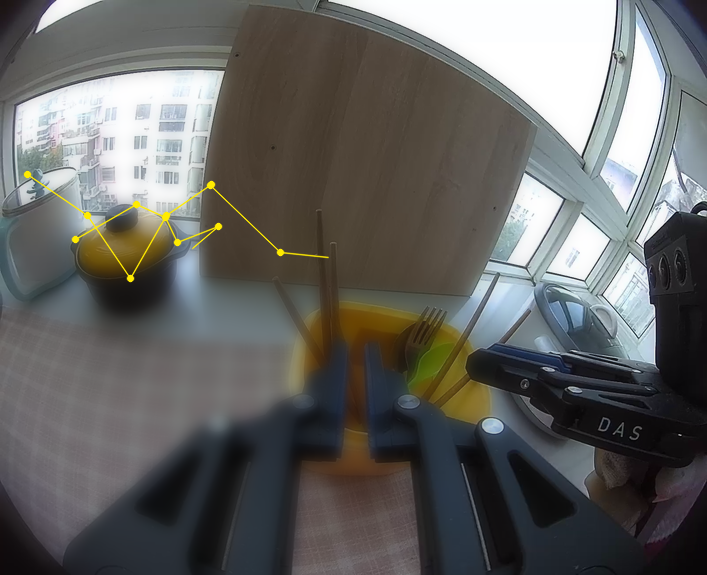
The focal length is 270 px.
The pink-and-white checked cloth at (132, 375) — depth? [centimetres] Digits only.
21.5
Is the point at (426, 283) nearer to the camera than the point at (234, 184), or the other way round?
point at (234, 184)
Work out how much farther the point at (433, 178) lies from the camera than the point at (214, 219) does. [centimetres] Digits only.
6.4
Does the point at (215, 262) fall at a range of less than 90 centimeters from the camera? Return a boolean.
true
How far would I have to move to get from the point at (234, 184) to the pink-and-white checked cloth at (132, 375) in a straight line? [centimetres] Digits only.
27.4
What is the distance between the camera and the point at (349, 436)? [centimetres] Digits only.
12.9
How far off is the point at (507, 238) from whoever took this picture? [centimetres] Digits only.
71.9
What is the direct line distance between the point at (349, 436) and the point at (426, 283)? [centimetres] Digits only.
42.5
